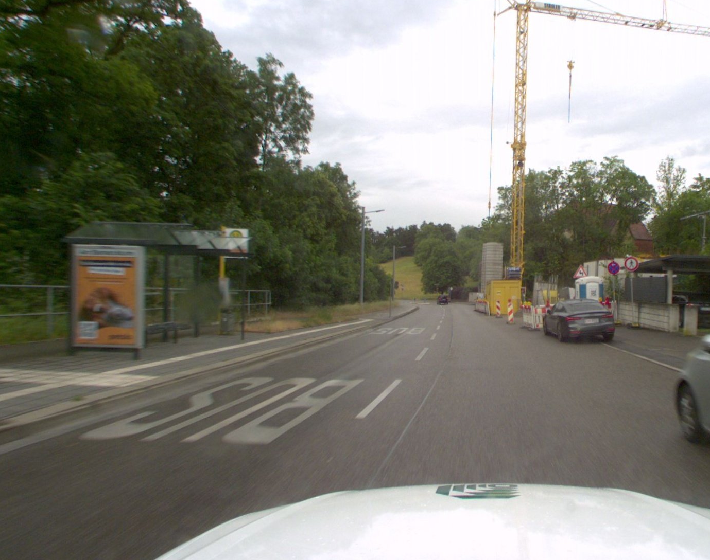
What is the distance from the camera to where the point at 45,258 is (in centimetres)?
1917

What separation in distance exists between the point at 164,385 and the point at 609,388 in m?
7.05

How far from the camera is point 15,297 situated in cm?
1550

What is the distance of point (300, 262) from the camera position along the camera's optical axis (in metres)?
33.9

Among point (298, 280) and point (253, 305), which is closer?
point (253, 305)

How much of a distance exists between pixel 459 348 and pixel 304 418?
861cm

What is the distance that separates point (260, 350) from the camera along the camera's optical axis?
496 inches

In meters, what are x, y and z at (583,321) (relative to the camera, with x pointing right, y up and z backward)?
(7.34, -1.30, -14.88)

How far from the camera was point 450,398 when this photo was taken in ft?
23.9

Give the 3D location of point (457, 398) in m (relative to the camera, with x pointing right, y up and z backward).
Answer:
(1.56, -1.74, -7.24)

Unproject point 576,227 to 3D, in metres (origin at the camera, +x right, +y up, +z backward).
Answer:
(27.40, 6.52, -57.59)

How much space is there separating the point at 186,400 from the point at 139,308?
12.4ft

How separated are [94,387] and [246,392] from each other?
1.98 meters

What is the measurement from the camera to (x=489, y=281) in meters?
40.9

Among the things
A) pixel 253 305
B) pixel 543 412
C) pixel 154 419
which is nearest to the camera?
pixel 543 412

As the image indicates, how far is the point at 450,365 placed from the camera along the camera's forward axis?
10.8m

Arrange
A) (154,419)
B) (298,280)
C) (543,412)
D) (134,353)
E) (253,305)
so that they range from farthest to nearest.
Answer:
(298,280), (253,305), (134,353), (154,419), (543,412)

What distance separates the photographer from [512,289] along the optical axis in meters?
39.2

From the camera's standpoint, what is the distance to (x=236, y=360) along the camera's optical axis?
11026 mm

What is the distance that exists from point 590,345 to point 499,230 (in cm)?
4793

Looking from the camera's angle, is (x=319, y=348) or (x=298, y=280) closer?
(x=319, y=348)

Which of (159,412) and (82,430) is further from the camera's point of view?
(159,412)

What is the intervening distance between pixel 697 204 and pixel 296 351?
56.7m
